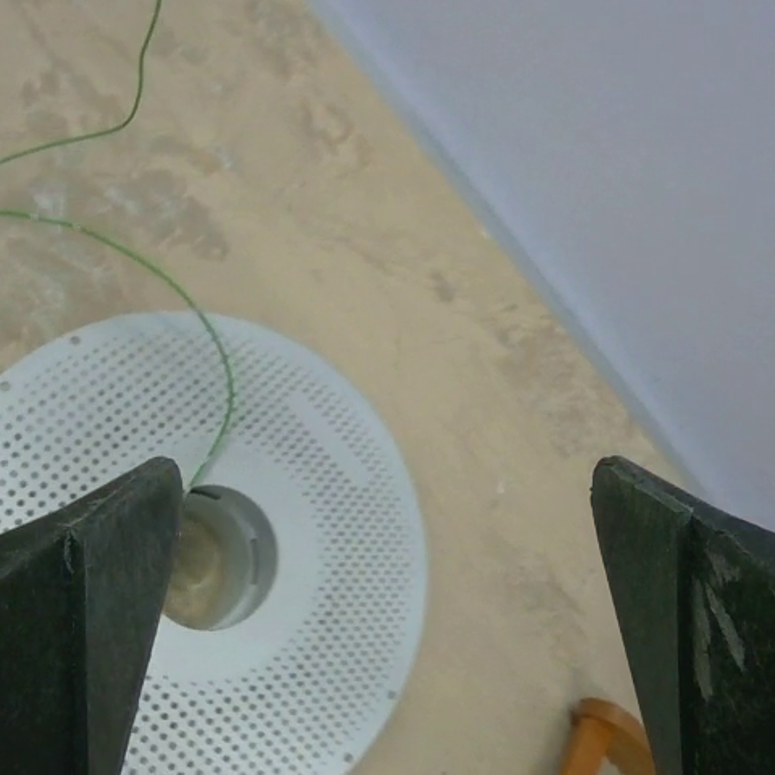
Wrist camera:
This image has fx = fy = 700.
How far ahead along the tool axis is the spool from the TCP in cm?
Around 2.7 cm forward.
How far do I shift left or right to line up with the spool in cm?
For the spool: 3.9 cm left.
